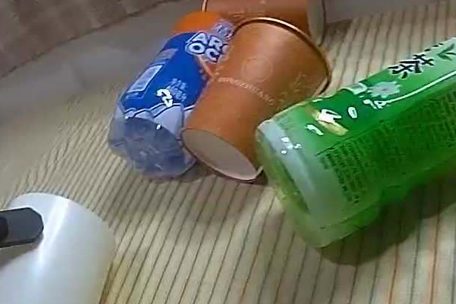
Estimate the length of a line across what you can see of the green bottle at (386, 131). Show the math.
Actual span: about 5.4 cm
Edges: (359, 81), (416, 186)
Apparent span = sqrt((416 - 359)^2 + (186 - 81)^2) = 119 px
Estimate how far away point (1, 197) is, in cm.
41.4
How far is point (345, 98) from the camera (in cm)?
19.7
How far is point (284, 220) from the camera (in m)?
0.248
